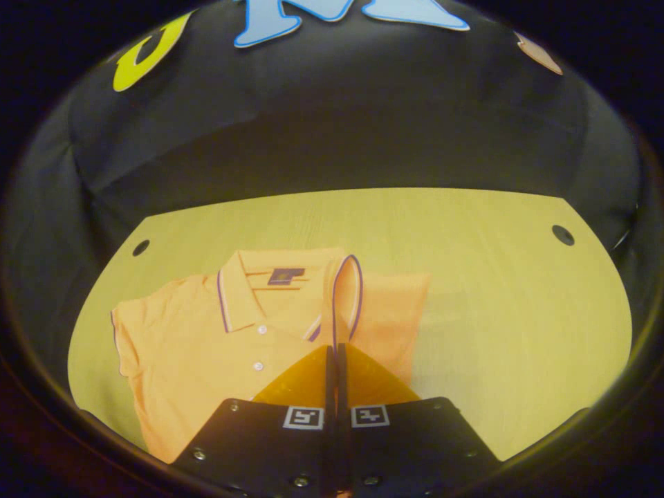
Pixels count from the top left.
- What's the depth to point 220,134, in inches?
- 12.2 inches
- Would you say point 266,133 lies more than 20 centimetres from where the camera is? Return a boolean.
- True
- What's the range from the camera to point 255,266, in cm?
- 27.4 centimetres
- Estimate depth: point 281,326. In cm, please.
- 20.6 centimetres
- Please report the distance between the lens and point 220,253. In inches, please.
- 12.3 inches
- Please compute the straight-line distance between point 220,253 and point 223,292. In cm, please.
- 9.8 centimetres
